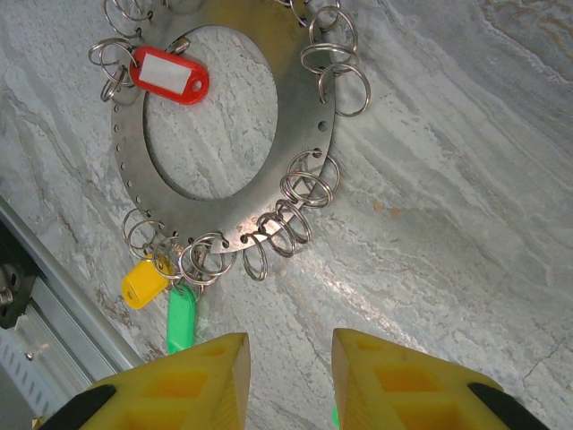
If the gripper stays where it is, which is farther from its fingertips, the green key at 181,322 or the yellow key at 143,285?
yellow key

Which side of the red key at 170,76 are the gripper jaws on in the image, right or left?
right

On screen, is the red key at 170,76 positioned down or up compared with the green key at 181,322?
up

